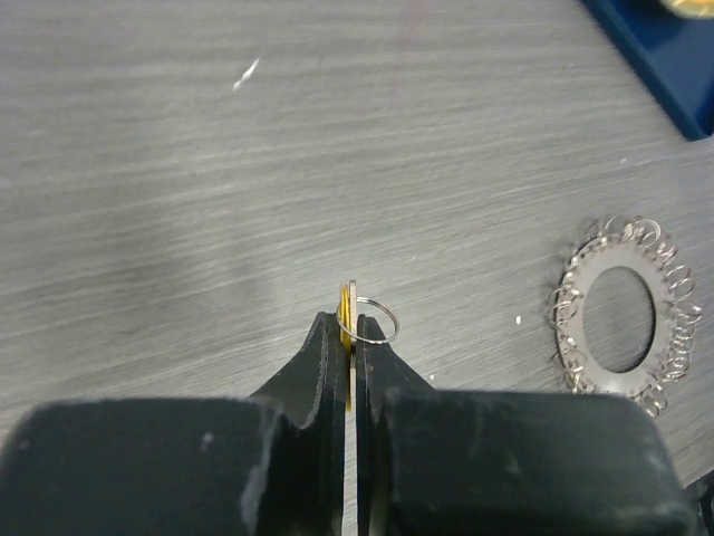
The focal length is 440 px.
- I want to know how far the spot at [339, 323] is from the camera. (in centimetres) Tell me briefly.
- The camera sees the spot at [339, 323] at a depth of 12.6cm.
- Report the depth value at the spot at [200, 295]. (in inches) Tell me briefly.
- The spot at [200, 295] is at a depth of 9.0in.
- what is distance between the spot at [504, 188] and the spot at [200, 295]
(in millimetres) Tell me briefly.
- Straight-line distance, the spot at [504, 188] to the spot at [200, 295]: 216mm.
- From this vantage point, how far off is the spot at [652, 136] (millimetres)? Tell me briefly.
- The z-distance from the camera to the spot at [652, 136] is 377mm.
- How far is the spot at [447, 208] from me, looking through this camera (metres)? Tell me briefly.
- The distance from the camera to the spot at [447, 208] is 0.291m.
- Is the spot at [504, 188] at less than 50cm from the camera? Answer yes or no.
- yes
